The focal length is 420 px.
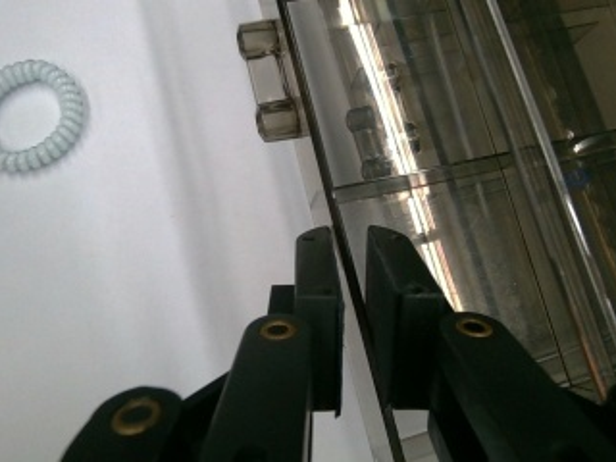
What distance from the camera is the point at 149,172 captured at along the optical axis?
0.655 ft

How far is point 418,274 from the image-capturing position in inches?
3.19

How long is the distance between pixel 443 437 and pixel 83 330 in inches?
6.66

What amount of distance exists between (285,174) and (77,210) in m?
0.098

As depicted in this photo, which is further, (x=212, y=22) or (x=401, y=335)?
(x=212, y=22)

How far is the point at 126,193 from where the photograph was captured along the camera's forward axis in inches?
7.75

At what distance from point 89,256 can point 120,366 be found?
5.1 centimetres

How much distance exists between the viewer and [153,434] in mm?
52

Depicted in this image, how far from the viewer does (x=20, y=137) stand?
0.645ft

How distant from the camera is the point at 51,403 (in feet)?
0.590

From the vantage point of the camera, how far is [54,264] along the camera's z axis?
18.9cm

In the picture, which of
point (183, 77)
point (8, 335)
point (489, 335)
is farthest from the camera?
point (183, 77)

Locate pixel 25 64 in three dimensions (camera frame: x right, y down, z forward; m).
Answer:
(-0.132, -0.078, 0.196)

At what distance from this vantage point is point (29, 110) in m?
0.199

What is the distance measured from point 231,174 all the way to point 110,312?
0.084 meters

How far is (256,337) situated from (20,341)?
16.7 centimetres

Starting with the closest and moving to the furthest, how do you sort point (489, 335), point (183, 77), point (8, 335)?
point (489, 335), point (8, 335), point (183, 77)

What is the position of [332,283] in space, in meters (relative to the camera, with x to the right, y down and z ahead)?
(0.005, 0.010, 0.080)

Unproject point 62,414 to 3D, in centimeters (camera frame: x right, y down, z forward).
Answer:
(-10.5, 7.9, 18.0)

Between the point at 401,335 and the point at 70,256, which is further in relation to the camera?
the point at 70,256

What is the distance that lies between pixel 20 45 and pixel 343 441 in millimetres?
243

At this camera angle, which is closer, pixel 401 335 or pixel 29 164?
pixel 401 335

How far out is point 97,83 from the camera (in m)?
0.204
